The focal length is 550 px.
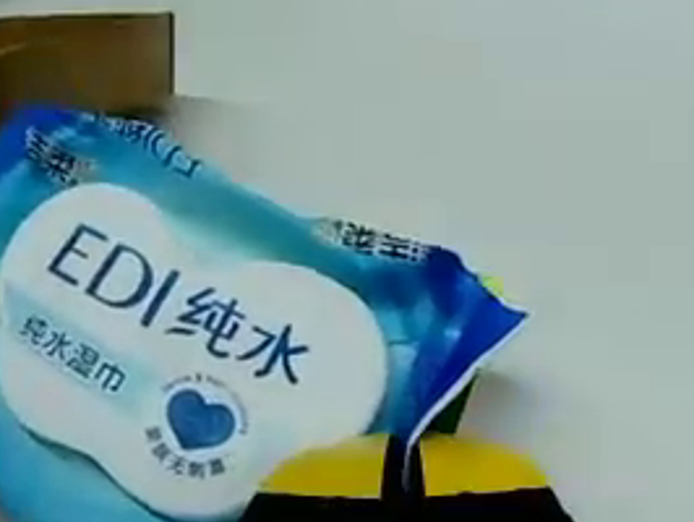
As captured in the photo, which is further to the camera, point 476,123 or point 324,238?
point 476,123

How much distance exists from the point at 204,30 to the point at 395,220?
19.7cm

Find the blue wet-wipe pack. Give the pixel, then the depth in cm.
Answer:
(178,335), 14.2 cm

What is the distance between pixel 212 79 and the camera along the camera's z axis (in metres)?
0.270

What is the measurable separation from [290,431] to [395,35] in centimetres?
20.2

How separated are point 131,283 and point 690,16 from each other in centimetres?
27.6

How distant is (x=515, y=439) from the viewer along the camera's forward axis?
0.142 meters

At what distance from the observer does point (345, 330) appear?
142mm

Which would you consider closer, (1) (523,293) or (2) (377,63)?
(1) (523,293)

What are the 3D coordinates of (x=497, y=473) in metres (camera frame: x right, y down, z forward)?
(0.025, 0.038, 0.090)

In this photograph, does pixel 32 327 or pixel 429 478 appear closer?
pixel 429 478

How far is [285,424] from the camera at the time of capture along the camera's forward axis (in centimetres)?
13.1

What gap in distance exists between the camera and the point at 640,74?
20.4cm

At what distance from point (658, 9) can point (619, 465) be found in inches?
8.90

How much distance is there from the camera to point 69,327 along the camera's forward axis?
14.2 cm

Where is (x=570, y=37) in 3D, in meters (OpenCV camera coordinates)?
(0.104, -0.103, 0.227)

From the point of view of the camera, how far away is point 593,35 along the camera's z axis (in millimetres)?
225

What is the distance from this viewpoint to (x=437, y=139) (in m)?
0.210
